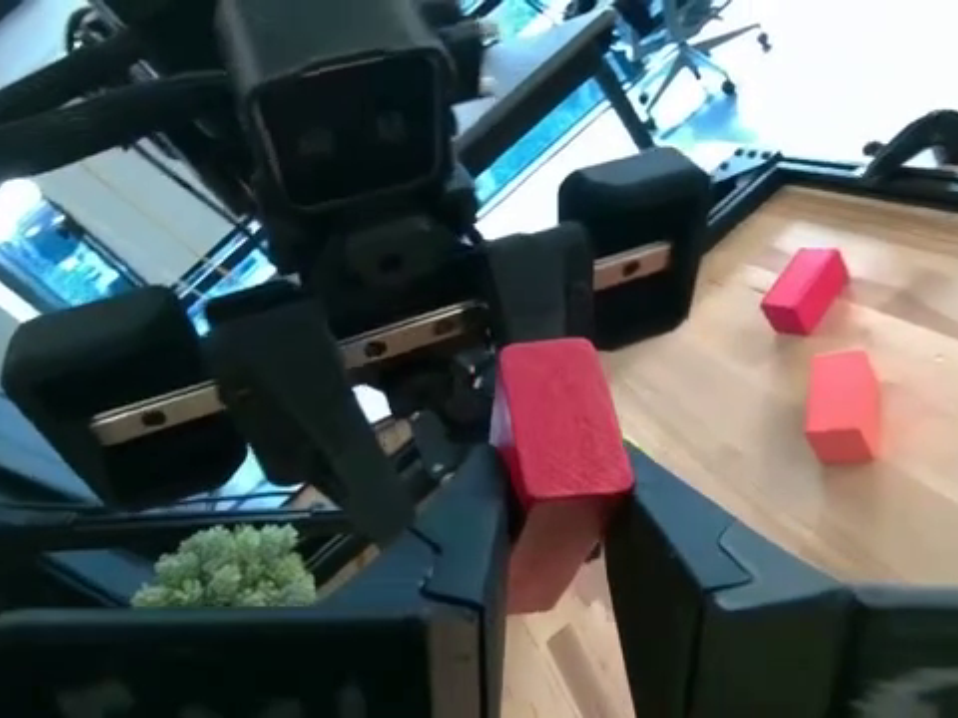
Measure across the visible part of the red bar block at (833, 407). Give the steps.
Real size ≈ 3.9 cm
Opposite edges: (807, 407), (879, 407)
Apparent size = 879 − 807 = 72 px
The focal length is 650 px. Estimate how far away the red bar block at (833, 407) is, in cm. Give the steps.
Depth = focal length × real size ÷ apparent size = 650 × 3.9 ÷ 72 = 35.2 cm
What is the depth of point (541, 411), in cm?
9.3
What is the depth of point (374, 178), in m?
0.16
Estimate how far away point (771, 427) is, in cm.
42.5
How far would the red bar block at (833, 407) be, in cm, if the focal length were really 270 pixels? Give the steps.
Depth = focal length × real size ÷ apparent size = 270 × 3.9 ÷ 72 = 14.6 cm
